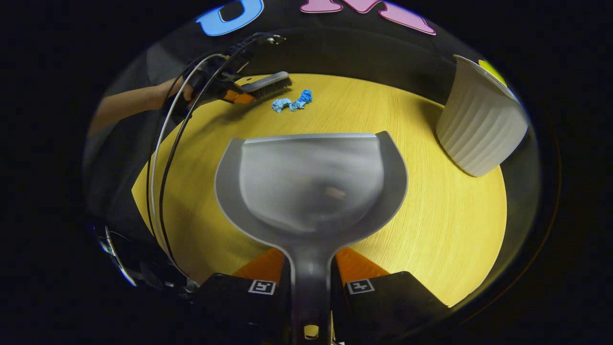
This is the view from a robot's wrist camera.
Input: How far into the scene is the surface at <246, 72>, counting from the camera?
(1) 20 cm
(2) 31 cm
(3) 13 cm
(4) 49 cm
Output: 4
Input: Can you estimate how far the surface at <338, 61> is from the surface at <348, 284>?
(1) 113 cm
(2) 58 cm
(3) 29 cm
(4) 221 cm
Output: 2
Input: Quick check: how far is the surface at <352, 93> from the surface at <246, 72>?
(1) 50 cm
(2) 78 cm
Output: 1
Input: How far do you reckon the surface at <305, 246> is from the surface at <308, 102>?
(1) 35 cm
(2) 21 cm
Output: 1
